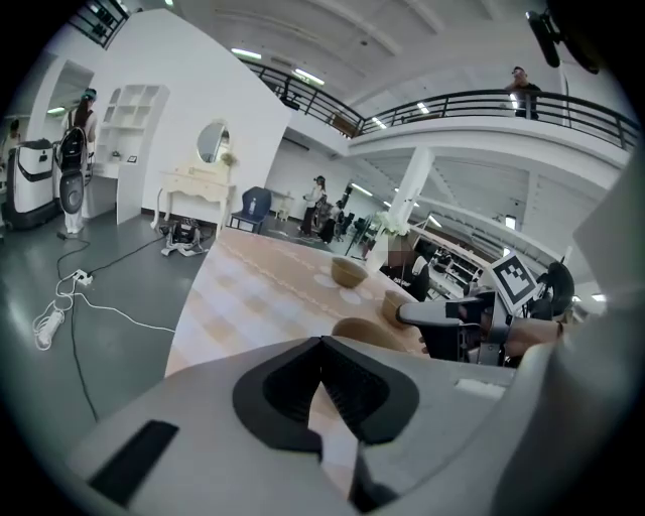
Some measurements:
Tell me the distance from the viewpoint to the white dresser near x=191, y=191.
(A) 0.8 m
(B) 1.4 m
Answer: B
Tell me the distance from the camera to the spot at x=297, y=206.
(A) 13.3 m
(B) 7.9 m
(C) 4.6 m
(D) 2.7 m
Answer: C
camera to the spot at x=364, y=198 distance pls
(A) 22.6 m
(B) 10.7 m
(C) 5.1 m
Answer: C
Estimate the true distance between the white dresser near x=191, y=191 and the spot at x=339, y=183.
(A) 4.3 m
(B) 1.0 m
(C) 2.1 m
Answer: A
distance camera the spot at x=302, y=240
(A) 5.1 m
(B) 7.6 m
(C) 3.4 m
Answer: C
i need the depth for the spot at x=412, y=195
(A) 3.9 m
(B) 1.9 m
(C) 0.9 m
Answer: B
How far is the spot at x=339, y=183 from where the picture was taken?
(A) 4.8 m
(B) 10.0 m
Answer: A
